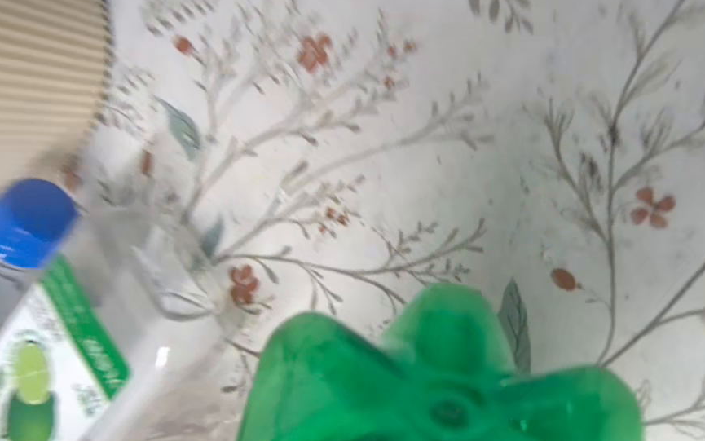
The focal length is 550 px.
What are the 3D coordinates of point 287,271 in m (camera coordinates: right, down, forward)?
(-0.024, 0.018, 0.216)

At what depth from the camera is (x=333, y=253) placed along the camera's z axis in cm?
20.6

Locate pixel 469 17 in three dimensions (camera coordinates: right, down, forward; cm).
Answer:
(3.9, -6.3, 17.5)

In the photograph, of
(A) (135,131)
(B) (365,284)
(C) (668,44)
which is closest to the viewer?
(C) (668,44)

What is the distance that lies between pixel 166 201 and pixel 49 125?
0.058 m

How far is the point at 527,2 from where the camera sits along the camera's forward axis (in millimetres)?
166

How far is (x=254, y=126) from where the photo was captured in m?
0.220

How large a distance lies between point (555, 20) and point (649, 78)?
0.108ft

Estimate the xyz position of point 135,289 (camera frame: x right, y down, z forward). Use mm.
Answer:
(-73, 22, 200)

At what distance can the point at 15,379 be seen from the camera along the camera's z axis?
9.02 inches

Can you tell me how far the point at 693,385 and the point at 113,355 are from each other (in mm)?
185

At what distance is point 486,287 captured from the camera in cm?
17.8

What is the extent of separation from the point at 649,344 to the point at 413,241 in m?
0.080

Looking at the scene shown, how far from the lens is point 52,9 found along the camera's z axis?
0.231 metres

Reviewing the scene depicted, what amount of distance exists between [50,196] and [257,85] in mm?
93

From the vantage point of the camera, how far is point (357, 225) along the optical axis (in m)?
0.200

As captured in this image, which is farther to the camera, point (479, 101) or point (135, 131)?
point (135, 131)

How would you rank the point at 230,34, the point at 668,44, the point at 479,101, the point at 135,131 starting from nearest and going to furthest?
the point at 668,44 < the point at 479,101 < the point at 230,34 < the point at 135,131

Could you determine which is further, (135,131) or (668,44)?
(135,131)

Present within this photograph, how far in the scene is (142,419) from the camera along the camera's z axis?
0.713 ft

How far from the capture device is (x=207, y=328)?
0.213 metres

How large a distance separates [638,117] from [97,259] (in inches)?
7.26
